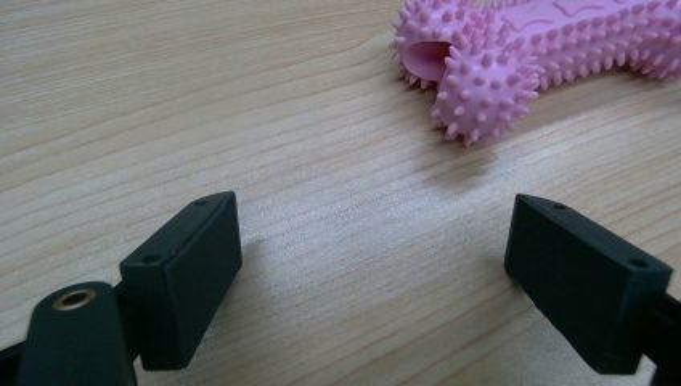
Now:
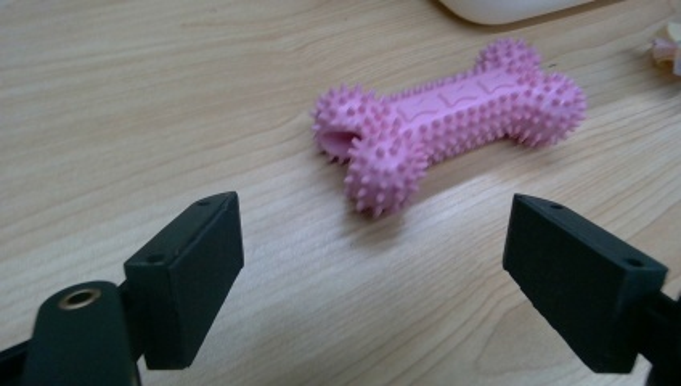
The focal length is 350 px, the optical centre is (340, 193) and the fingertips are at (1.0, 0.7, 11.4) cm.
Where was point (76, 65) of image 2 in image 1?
out of view
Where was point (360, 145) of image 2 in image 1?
[459, 54]
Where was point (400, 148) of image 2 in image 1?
[510, 58]
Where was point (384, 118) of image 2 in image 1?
[488, 25]
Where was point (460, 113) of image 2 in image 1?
[582, 23]
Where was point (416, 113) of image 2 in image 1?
[527, 22]
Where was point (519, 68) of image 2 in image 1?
out of view
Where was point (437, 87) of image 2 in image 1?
out of view
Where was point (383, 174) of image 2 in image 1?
[489, 86]
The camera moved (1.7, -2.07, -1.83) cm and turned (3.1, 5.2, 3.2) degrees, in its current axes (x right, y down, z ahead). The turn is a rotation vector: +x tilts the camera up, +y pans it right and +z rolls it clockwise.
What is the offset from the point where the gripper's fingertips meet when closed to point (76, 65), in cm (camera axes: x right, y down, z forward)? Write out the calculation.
Match in image 1: out of view, so can't triangulate
Depth ~ 18.4 cm
Right of the camera ~ -14.1 cm
Down from the camera ~ -6.8 cm
From the fingertips = (right, down, depth) - fingertips = (-14.1, -6.8, 18.4) - (1.0, 0.7, 11.4) = (-15.1, -7.5, 7.0) cm
Is that point where the fingertips would close? no
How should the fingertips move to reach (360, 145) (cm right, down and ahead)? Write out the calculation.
Match in image 1: (459, 54)
Lens distortion: small
With the camera's turn undone = (459, 54) rotated by (-3.1, -5.2, -3.2) degrees = (416, 73)
Disparity in y = 73 - 145 = -72 px
Pixels from centre = 73 - 193 = -120 px
Depth = (focal length * move down - pixels from centre * move ahead) / disparity = (350 * (-2.07) - (-120) * (-1.83)) / (-72) = (-724.5 - 219.6) / (-72) = -944.1 / (-72) = 13.1 cm
Right of the camera = (x - centre x) * depth / focal length = (360 - 340) * 13.1 / 350 = 0.7 cm
Down from the camera = (y - centre y) * depth / focal length = (145 - 193) * 13.1 / 350 = -1.8 cm
From the fingertips = (right, down, depth) - fingertips = (0.7, -1.8, 13.1) - (1.0, 0.7, 11.4) = (-0.3, -2.5, 1.7) cm
Is that point where the fingertips would close? no
